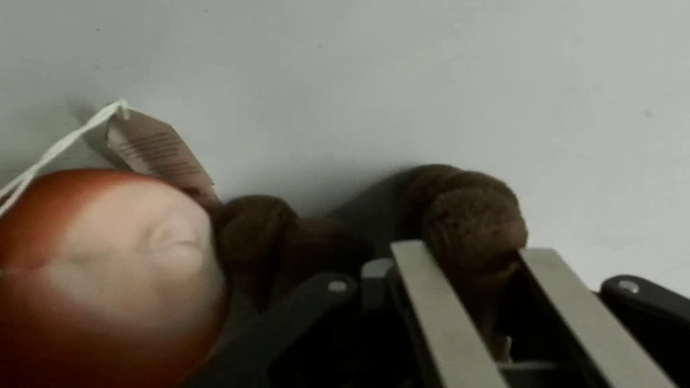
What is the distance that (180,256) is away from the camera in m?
0.156

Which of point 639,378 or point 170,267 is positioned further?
point 170,267

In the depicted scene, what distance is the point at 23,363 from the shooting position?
0.451 feet

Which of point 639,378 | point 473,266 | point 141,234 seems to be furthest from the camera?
point 141,234

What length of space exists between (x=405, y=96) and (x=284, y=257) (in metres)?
0.065

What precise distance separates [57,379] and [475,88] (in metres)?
0.147

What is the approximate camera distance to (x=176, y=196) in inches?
6.43

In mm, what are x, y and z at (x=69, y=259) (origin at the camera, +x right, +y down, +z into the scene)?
(-75, 18, 139)

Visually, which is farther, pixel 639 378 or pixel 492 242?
pixel 492 242

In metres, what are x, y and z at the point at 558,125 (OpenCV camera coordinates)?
(0.067, -0.022, 0.154)

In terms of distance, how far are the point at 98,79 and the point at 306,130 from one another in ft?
0.250

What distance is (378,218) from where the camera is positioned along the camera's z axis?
18.2 centimetres

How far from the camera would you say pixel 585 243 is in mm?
172

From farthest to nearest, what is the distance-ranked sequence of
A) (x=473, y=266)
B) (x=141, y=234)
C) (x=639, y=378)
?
(x=141, y=234) > (x=473, y=266) > (x=639, y=378)

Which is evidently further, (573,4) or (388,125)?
(388,125)

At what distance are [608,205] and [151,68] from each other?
161mm

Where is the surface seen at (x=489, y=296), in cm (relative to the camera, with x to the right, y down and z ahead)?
(3.7, 2.6, 12.7)

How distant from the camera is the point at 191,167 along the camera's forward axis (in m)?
0.172

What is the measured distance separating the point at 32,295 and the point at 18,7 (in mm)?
101

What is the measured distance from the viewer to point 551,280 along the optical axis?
0.114 meters

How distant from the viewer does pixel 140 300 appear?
0.149m

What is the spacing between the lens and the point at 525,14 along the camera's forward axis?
141mm

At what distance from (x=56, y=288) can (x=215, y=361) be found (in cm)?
7.2
